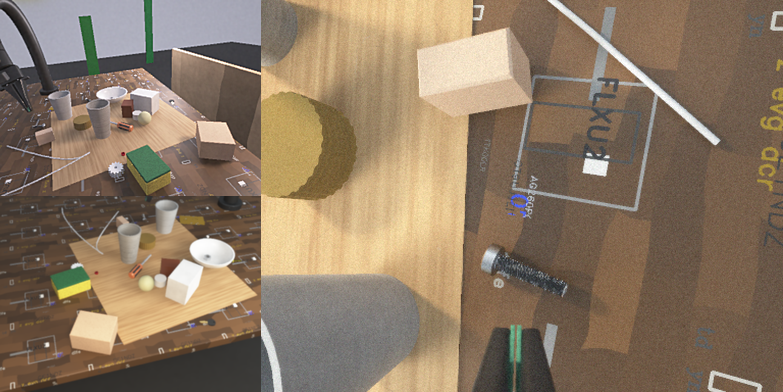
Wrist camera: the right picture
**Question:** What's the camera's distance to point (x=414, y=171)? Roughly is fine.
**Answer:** 20 centimeters

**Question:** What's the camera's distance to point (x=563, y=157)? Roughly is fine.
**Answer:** 18 centimeters

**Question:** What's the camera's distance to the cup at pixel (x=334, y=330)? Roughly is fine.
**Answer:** 13 centimeters

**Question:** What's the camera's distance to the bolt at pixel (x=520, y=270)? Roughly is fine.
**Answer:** 17 centimeters

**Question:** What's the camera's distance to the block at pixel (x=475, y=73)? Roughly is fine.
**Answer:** 16 centimeters

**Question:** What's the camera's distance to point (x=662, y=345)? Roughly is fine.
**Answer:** 16 centimeters

